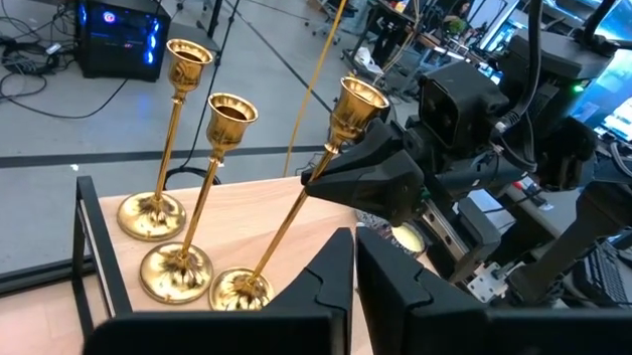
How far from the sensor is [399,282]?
67mm

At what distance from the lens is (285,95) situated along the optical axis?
325.8 centimetres

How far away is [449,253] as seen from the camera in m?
0.23

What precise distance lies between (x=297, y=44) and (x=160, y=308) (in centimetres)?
472.2

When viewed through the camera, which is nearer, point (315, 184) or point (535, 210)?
point (315, 184)

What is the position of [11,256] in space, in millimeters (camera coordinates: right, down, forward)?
(-1067, 279, 1145)

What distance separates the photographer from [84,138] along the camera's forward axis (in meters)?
1.69

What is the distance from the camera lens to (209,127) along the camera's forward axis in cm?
22.3

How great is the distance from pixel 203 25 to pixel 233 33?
42.5cm

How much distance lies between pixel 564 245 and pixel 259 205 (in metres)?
0.52

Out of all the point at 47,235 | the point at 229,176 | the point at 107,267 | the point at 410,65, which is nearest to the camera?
the point at 107,267

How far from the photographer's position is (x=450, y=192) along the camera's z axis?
0.26m

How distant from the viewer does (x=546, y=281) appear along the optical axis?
23.48 inches

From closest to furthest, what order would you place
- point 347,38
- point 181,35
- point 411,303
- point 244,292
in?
point 411,303, point 244,292, point 181,35, point 347,38

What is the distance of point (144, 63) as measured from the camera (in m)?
2.30

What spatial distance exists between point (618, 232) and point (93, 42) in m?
2.54

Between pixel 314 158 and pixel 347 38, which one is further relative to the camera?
pixel 347 38

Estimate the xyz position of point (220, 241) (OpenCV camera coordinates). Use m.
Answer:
(-0.107, 0.073, 0.367)

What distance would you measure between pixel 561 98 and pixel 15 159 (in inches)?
75.43

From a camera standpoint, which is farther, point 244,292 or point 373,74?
point 373,74

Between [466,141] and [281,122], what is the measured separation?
2640 mm

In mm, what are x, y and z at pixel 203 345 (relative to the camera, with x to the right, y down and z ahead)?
(-13, 19, 36)

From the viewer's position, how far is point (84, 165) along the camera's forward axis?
1.56m
